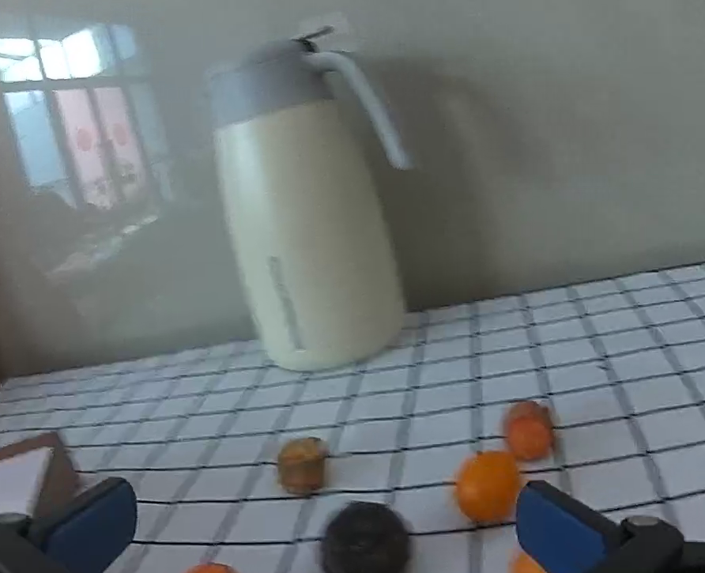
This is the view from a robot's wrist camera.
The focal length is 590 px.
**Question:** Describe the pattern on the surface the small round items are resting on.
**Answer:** It is white with a grid of dark crossing lines.

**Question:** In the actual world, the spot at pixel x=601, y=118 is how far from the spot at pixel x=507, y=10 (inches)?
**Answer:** roughly 5.3 inches

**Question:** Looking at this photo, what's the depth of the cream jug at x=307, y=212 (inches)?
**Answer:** That's 17.9 inches.

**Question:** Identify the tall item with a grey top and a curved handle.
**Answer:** It is a cream-coloured jug, probably an insulated one.

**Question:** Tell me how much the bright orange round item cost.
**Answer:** Can't tell from the photo.

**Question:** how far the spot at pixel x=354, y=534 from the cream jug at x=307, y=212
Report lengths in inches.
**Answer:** They're about 10.8 inches apart.

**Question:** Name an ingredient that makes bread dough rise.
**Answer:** Yeast.

